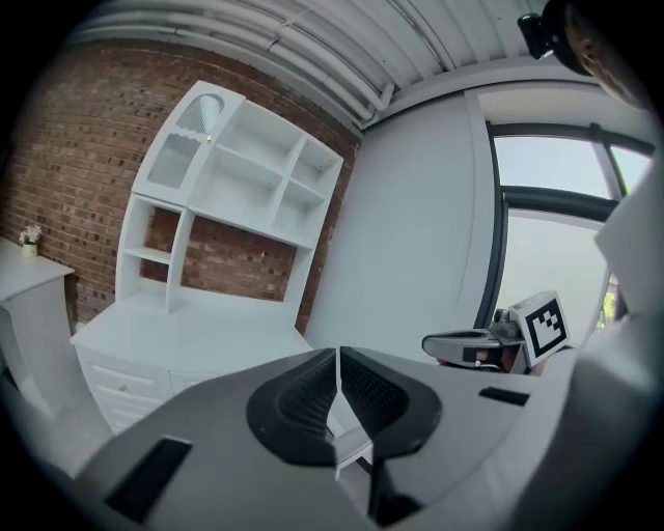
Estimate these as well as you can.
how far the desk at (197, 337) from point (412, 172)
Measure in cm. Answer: Roughly 145.4 cm.
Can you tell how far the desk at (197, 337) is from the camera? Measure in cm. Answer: Roughly 49.9 cm.
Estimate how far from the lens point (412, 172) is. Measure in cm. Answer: Roughly 85.2 cm.
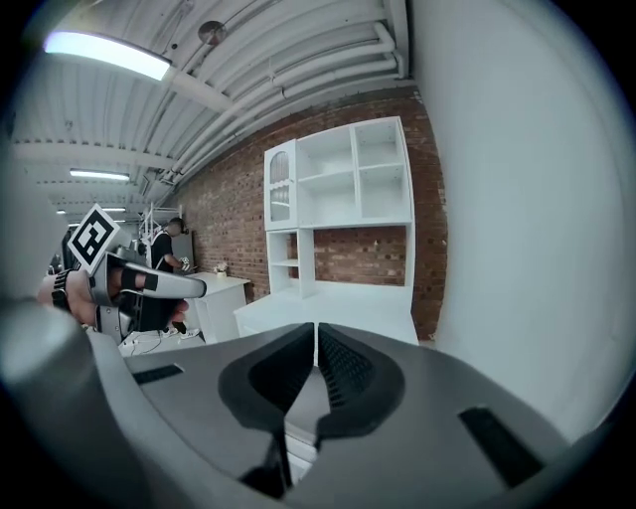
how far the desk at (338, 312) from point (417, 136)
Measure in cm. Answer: Roughly 141.6 cm.
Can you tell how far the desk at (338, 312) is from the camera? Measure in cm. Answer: Roughly 82.0 cm.
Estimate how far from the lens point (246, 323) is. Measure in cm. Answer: Roughly 78.0 cm.
